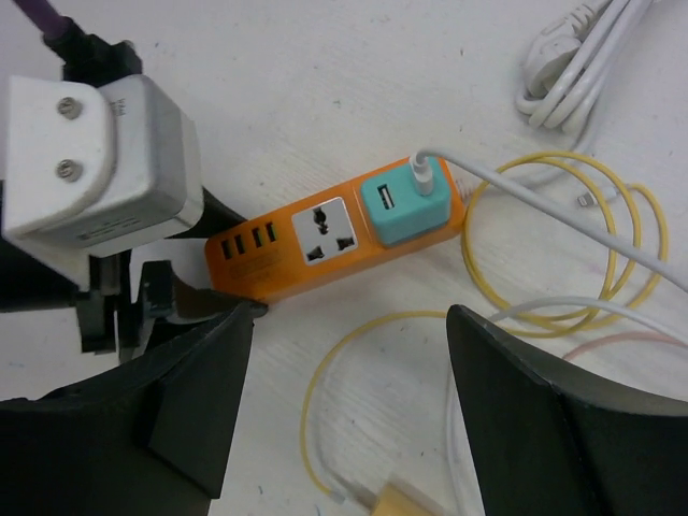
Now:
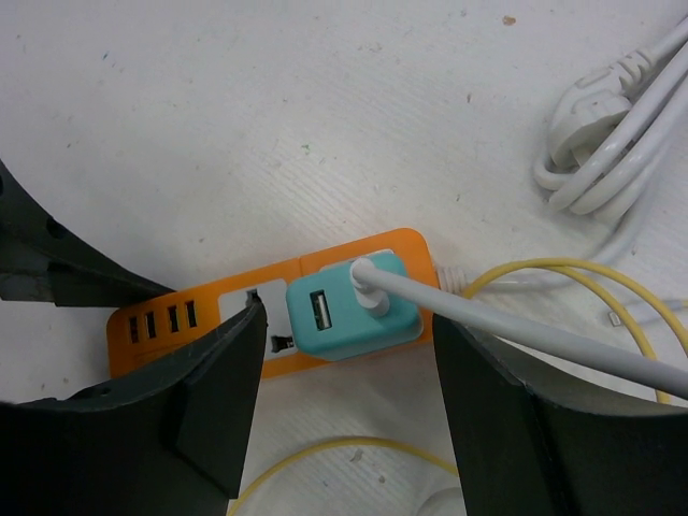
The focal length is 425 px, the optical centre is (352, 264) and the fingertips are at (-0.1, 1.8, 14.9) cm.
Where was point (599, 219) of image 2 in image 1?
[566, 132]
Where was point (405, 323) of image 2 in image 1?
[445, 197]
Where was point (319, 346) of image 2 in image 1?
[388, 220]
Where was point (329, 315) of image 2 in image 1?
[391, 200]
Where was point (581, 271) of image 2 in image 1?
[567, 161]
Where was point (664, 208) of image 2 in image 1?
[612, 120]
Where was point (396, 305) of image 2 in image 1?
[437, 185]
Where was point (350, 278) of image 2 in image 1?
[410, 162]
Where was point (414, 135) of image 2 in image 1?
[422, 85]
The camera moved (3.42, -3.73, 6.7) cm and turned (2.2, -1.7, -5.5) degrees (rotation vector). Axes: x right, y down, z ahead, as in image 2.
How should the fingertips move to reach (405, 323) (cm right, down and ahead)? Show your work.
Same point in image 1: (445, 197)
Lens distortion: small
With the camera's turn undone = (445, 197) rotated by (-2.2, 1.7, 5.5) degrees = (463, 223)
Parallax in y = 223 - 323 = -100 px
Pixels from centre = 223 - 264 = -41 px
Depth = (focal length * move down - pixels from centre * move ahead) / parallax = (425 * (-3.73) - (-41) * 6.7) / (-100) = (-1585.25 - (-274.7)) / (-100) = -1310.55 / (-100) = 13.1 cm
Right of the camera = (x - centre x) * depth / focal length = (405 - 352) * 13.1 / 425 = 1.6 cm
Down from the camera = (y - centre y) * depth / focal length = (323 - 264) * 13.1 / 425 = 1.8 cm
Offset = (right, down, depth) - fingertips = (1.6, 1.8, 13.1) - (-0.1, 1.8, 14.9) = (1.7, 0.0, -1.8) cm
Between the fingers? maybe
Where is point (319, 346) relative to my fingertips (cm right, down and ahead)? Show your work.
Same point in image 1: (388, 220)
Lens distortion: small
With the camera's turn undone = (388, 220) rotated by (-2.2, 1.7, 5.5) degrees = (404, 241)
Parallax in y = 241 - 346 = -105 px
Pixels from centre = 241 - 264 = -23 px
Depth = (focal length * move down - pixels from centre * move ahead) / parallax = (425 * (-3.73) - (-23) * 6.7) / (-105) = (-1585.25 - (-154.1)) / (-105) = -1431.15 / (-105) = 13.6 cm
Right of the camera = (x - centre x) * depth / focal length = (319 - 352) * 13.6 / 425 = -1.1 cm
Down from the camera = (y - centre y) * depth / focal length = (346 - 264) * 13.6 / 425 = 2.6 cm
Offset = (right, down, depth) - fingertips = (-1.1, 2.6, 13.6) - (-0.1, 1.8, 14.9) = (-1.0, 0.8, -1.3) cm
Between the fingers? yes
